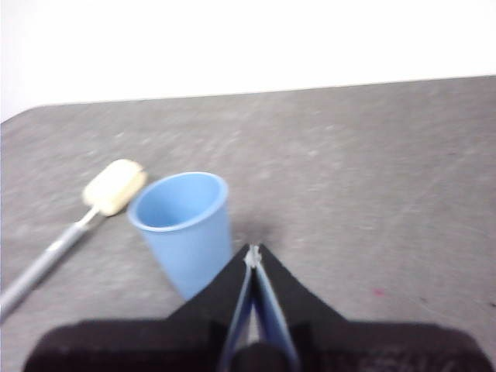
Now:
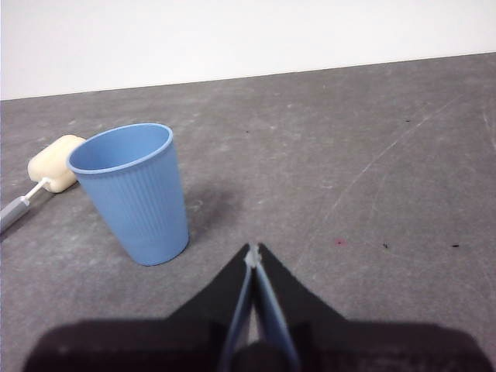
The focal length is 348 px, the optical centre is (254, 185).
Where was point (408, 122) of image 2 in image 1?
[451, 155]
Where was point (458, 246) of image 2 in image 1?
[495, 305]
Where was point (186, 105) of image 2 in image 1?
[226, 122]
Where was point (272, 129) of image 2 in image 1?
[312, 154]
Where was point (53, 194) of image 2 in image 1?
[107, 217]
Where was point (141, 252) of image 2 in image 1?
[191, 290]
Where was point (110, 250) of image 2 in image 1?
[160, 283]
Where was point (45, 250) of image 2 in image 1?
[104, 277]
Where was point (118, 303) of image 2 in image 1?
hidden
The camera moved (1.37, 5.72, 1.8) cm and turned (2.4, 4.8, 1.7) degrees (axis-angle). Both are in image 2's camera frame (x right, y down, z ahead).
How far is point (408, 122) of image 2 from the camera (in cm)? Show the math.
In image 1: (451, 155)
Lens distortion: small
With the camera's turn undone = (451, 155) rotated by (-2.4, -4.8, -1.7) degrees = (413, 165)
Disparity in y = 165 − 122 = 43 px
Pixels from centre = 165 − 185 = -20 px
Depth = (focal length × move down − pixels from centre × move ahead) / disparity = (348 × 5.72 − (-20) × 1.8) / 43 = (1990.56 − (-36)) / 43 = 2026.56 / 43 = 47.1 cm
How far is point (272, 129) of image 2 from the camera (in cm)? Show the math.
In image 1: (312, 154)
Lens distortion: small
With the camera's turn undone = (312, 154) rotated by (-2.4, -4.8, -1.7) degrees = (282, 168)
Disparity in y = 168 − 129 = 39 px
Pixels from centre = 168 − 185 = -17 px
Depth = (focal length × move down − pixels from centre × move ahead) / disparity = (348 × 5.72 − (-17) × 1.8) / 39 = (1990.56 − (-30.6)) / 39 = 2021.16 / 39 = 51.8 cm
